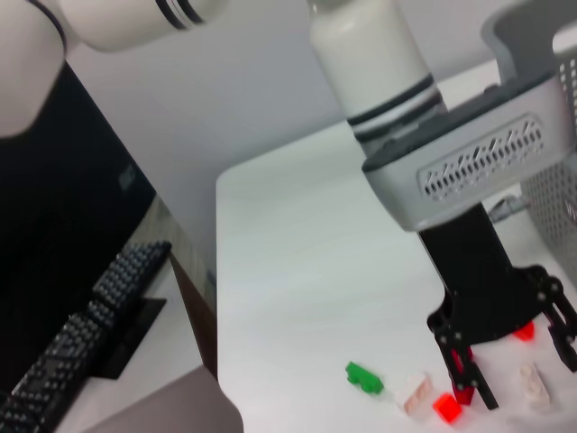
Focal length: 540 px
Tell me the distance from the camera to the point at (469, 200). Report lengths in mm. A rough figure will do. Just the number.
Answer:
298
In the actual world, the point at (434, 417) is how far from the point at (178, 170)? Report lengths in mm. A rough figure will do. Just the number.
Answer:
577
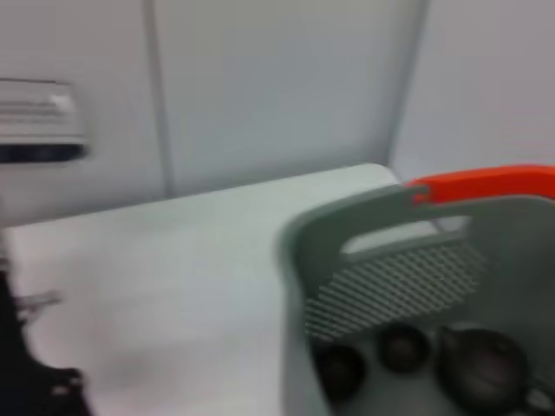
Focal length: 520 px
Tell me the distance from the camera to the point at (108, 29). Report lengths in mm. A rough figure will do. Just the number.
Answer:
517
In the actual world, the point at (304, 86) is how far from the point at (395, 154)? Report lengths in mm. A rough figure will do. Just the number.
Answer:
193
